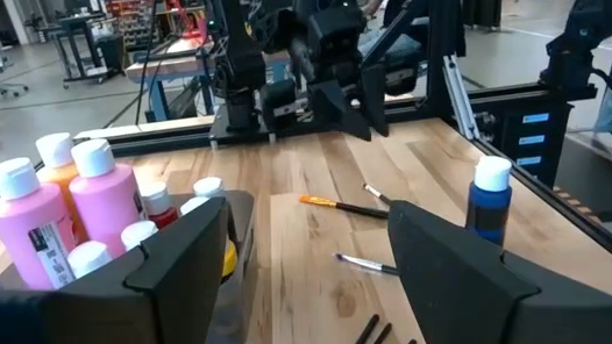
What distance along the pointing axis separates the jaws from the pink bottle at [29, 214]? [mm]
140 millimeters or so.
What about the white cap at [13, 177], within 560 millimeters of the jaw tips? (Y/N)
Y
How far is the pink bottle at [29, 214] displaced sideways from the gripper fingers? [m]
0.187 meters to the left, more or less.
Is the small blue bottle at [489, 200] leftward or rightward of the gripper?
The small blue bottle at [489, 200]? right.
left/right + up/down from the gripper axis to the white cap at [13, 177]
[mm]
It's 198 millimeters to the left and 48 millimeters down in the gripper's frame.
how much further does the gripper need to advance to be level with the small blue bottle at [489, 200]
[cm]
Something like 19.1 centimeters.
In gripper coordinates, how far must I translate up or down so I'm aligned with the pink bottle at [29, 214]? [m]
It's 0.074 meters down in the gripper's frame.
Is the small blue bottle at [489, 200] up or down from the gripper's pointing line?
Go down.
